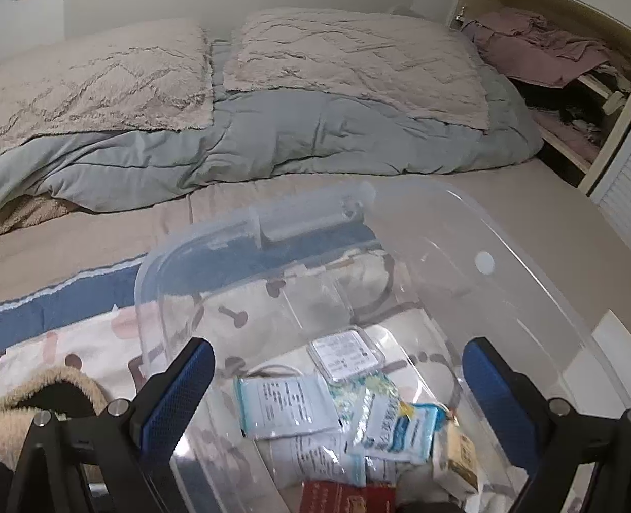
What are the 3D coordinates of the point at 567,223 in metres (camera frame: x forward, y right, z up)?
(0.606, 0.645, 0.085)

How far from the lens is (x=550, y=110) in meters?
0.824

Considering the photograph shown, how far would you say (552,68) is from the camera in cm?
64.7

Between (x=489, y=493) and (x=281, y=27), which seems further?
(x=281, y=27)

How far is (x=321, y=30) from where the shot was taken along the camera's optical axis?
1.858 feet

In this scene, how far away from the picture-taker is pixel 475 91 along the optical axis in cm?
66.4

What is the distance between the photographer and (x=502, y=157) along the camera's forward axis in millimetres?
715

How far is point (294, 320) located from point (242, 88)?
0.433 m

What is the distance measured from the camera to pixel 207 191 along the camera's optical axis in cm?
53.5

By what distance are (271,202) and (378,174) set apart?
47.3cm

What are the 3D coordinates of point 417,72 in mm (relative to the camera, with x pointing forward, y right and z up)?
(624, 237, 442)

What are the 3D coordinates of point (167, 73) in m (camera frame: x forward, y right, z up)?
(0.435, -0.267, 0.318)

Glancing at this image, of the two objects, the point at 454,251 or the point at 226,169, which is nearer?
the point at 454,251

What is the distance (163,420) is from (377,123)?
2.170 feet

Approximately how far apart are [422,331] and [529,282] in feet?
0.614

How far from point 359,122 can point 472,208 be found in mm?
437

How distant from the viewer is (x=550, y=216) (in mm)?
616

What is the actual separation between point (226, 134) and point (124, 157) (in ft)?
0.610

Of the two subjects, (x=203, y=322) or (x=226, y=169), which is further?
(x=226, y=169)

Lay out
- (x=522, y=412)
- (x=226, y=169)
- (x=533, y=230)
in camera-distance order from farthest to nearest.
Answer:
(x=533, y=230), (x=226, y=169), (x=522, y=412)

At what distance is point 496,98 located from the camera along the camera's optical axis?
0.693m

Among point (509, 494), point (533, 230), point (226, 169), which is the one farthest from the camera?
point (533, 230)

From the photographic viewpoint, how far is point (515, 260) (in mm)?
208
